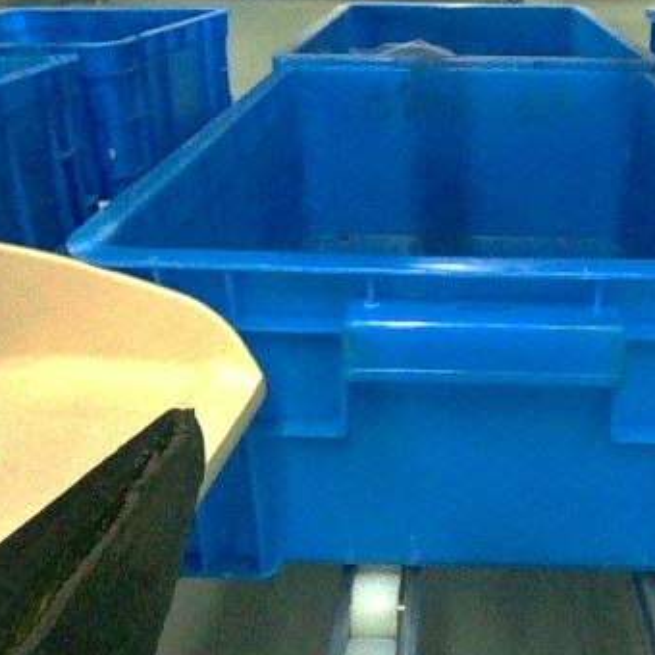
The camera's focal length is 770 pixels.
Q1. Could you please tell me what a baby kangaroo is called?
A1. A joey

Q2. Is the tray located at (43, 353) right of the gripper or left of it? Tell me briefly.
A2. To center on the tray located at (43, 353), the arm must translate left.

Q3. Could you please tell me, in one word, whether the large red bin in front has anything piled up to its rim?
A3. Blue

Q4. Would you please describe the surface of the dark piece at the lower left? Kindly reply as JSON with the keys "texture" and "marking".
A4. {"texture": "rough", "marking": "a lighter diagonal ridge or line"}

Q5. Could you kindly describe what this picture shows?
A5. Several open plastic bins stand in an indoor area, the nearest one above a track with white rollers, while pale and dark parts, probably of a gripper, reach in from the left.

